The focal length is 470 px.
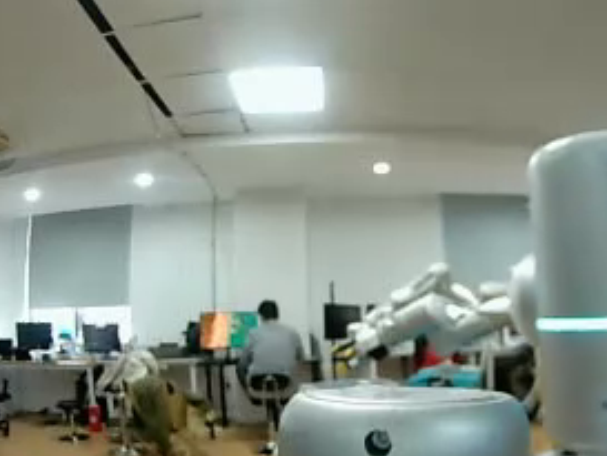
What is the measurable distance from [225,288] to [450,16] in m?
3.660

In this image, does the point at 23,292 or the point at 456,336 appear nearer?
the point at 456,336

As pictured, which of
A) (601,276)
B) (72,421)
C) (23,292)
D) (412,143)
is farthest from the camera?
(23,292)

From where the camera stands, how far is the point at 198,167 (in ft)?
14.342

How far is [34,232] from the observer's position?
17.516 feet

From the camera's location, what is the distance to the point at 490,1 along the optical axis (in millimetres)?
2076

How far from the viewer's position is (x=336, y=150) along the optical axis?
13.282 feet

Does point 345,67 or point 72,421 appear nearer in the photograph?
point 345,67

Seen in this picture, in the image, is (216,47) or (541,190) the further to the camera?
(216,47)

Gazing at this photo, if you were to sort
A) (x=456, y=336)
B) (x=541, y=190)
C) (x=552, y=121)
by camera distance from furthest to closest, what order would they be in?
(x=552, y=121)
(x=456, y=336)
(x=541, y=190)

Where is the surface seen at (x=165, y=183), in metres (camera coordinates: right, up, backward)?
(-1.432, 0.480, -4.724)

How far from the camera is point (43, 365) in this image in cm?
453.3

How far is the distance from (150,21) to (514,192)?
14.114 ft

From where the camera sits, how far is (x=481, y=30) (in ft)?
7.685

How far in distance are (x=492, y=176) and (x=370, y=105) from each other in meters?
1.919

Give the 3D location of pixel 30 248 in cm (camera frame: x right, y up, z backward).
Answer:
(-353.1, -11.2, -530.2)

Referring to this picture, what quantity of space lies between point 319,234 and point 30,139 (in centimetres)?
309.9

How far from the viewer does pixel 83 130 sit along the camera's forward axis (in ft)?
11.591

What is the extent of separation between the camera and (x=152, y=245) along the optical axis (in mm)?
5200

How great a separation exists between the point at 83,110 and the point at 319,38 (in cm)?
183.3

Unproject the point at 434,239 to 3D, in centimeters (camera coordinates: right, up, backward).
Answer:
(140.8, -11.0, -495.0)

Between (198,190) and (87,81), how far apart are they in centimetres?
231.9

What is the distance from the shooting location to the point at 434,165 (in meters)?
4.351
